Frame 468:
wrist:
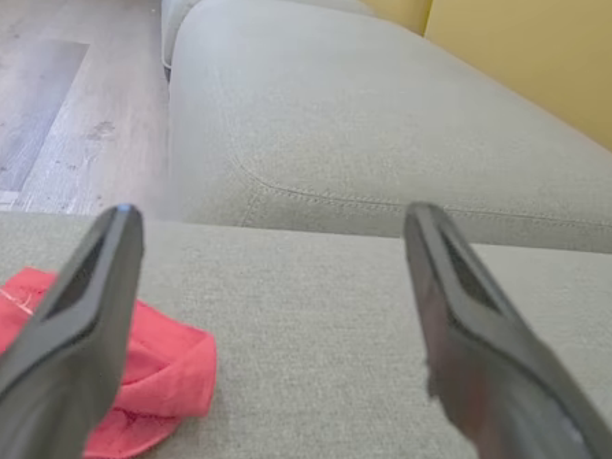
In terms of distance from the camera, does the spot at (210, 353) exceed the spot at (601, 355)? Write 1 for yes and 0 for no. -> 0
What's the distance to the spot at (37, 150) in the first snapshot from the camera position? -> 137.2 cm
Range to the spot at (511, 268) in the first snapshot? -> 44.9 cm
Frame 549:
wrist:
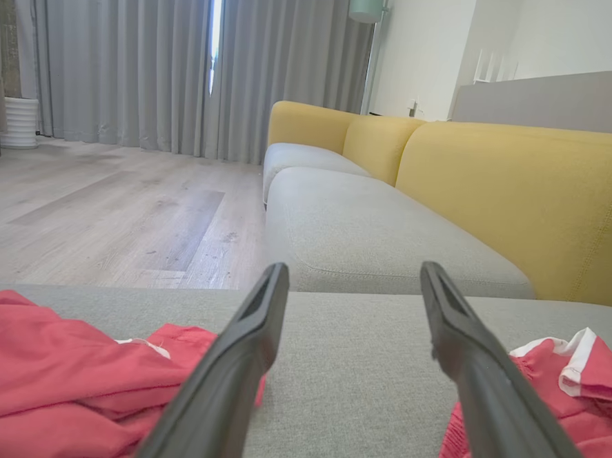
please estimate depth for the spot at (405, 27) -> 256.1 cm
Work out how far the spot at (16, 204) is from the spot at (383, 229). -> 169.5 cm
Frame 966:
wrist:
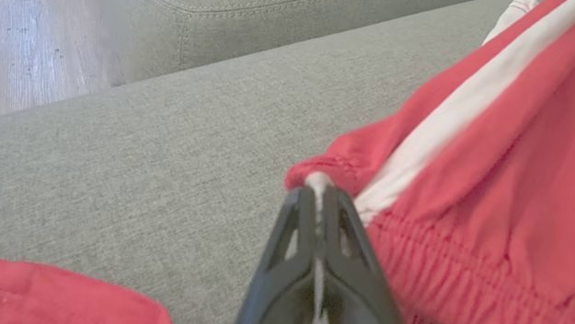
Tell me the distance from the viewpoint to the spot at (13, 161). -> 22.0 cm
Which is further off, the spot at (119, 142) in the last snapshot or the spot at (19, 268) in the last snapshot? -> the spot at (119, 142) in the last snapshot
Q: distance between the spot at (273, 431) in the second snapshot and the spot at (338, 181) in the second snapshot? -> 109.8 cm
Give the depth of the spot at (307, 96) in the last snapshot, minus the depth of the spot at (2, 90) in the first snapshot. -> -140.2 cm
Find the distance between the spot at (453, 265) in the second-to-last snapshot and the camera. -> 66.4 cm
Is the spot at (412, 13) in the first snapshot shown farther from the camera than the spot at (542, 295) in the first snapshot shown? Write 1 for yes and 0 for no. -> 1
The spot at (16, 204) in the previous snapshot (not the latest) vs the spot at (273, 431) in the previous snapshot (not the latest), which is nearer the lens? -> the spot at (273, 431) in the previous snapshot (not the latest)
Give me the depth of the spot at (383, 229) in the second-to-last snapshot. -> 76.0 cm
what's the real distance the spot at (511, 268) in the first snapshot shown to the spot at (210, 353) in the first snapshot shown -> 25.6 cm
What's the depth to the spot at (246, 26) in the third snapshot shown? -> 43.2 cm
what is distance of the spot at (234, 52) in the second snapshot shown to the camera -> 333.8 cm
